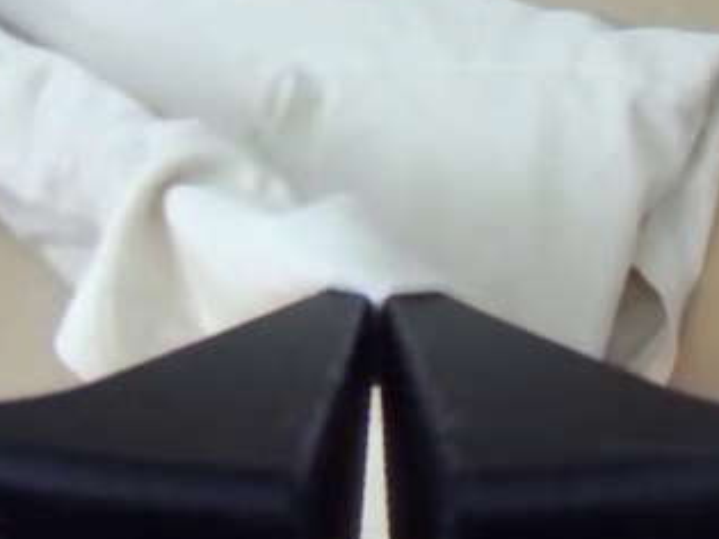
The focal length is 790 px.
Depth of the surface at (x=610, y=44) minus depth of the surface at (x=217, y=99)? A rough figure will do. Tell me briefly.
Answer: About -0.07 metres.
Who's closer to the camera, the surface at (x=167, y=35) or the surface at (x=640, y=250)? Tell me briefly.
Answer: Closer: the surface at (x=640, y=250)
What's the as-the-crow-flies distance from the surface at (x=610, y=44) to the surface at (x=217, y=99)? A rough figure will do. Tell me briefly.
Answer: Somewhere around 0.18 metres.
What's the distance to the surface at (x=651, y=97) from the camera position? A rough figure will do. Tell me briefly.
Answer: The camera is 0.28 metres from the surface at (x=651, y=97).
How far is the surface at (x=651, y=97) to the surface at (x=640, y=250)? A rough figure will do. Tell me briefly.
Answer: Straight line: 0.06 metres.
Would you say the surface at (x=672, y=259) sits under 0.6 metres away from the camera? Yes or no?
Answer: Yes.
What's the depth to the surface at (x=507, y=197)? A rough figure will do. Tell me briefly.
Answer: Roughly 0.30 metres.
